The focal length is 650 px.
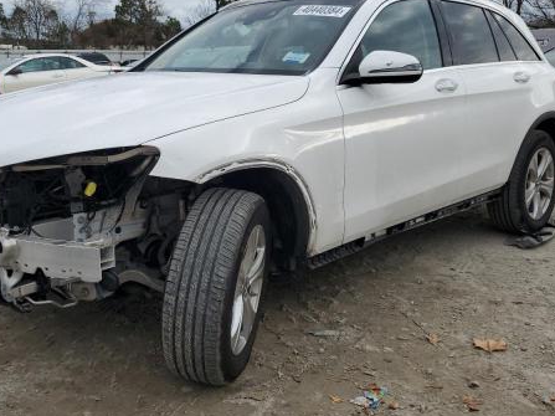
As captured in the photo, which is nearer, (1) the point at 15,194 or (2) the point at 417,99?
(1) the point at 15,194

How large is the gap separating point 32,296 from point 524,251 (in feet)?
11.3

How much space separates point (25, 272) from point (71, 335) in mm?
925

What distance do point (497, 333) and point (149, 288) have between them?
1.80 metres

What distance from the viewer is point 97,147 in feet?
7.48

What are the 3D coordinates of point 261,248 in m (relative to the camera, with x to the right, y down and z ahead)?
(-0.07, 0.18, 2.84)

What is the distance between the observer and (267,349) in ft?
10.4

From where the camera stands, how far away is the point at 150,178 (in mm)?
2478

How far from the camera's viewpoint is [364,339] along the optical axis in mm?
3295

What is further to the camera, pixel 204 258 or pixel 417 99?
pixel 417 99

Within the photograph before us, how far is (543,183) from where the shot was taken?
5042 mm

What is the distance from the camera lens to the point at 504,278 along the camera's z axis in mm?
4175

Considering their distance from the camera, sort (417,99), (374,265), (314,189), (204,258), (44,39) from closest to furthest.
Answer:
(204,258) → (314,189) → (417,99) → (374,265) → (44,39)

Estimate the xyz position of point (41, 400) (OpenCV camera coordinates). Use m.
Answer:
(-0.99, 0.81, 2.73)

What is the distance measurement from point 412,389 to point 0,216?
1861 millimetres

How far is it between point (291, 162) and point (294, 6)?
129 cm

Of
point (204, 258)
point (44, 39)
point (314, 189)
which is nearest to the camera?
point (204, 258)

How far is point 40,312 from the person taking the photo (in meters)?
3.58

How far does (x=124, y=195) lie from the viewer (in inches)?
99.4

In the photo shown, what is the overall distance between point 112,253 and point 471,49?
9.43ft

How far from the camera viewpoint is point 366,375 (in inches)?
117

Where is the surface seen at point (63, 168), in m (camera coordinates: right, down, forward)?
(-0.81, -0.15, 2.43)

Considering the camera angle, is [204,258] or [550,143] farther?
[550,143]
